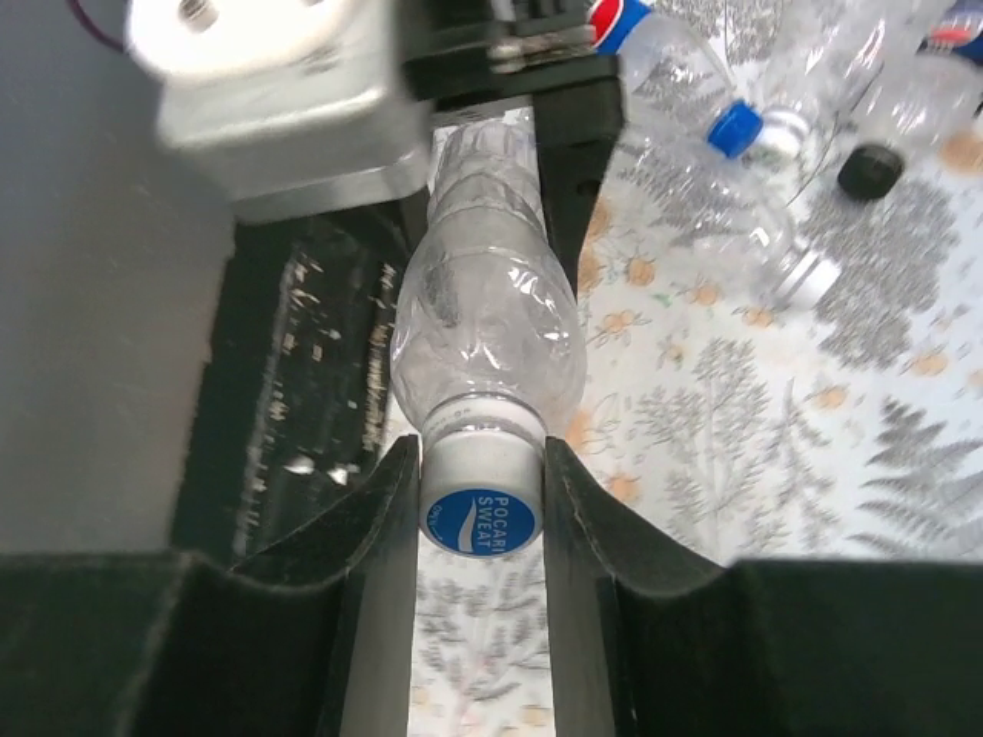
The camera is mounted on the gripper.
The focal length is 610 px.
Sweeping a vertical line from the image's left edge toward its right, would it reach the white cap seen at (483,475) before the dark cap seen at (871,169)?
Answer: yes
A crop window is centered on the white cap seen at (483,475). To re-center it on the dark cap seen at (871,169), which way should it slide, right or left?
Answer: right
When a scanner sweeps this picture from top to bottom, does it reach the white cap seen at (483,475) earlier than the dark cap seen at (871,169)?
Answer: no
